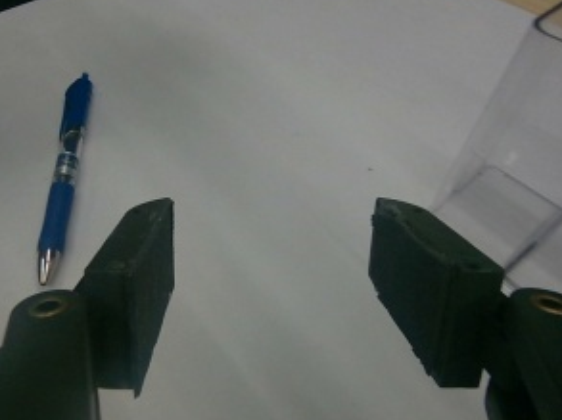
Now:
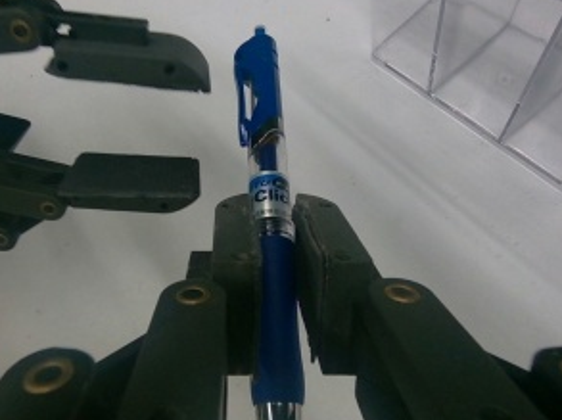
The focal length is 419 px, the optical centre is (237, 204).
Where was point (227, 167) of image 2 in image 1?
[258, 334]
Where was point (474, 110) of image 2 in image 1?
hidden
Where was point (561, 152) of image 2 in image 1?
out of view
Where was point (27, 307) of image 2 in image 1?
out of view
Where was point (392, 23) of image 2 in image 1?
[442, 187]
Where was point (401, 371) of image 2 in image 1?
on the gripper
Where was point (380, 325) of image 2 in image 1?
on the gripper
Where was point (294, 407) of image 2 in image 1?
on the gripper
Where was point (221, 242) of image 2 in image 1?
on the gripper
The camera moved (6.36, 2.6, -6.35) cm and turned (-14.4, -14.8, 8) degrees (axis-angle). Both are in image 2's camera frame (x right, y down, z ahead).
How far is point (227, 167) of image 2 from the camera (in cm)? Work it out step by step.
Match in image 1: (258, 334)
Lens distortion: small
Without the rotation = (258, 334) rotated by (14.4, 14.8, -8) degrees = (378, 216)
Disparity in x = 378 - 227 = 151 px
Pixels from centre = 378 - 237 = 141 px
Depth = (focal length * move right - pixels from centre * move ahead) / disparity = (419 * 6.36 - 141 * (-6.35)) / 151 = (2664.84 - (-895.35)) / 151 = 3560.19 / 151 = 23.6 cm
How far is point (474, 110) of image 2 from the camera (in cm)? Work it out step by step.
Match in image 1: hidden, so can't triangulate
Depth by eye ≈ 20.2 cm
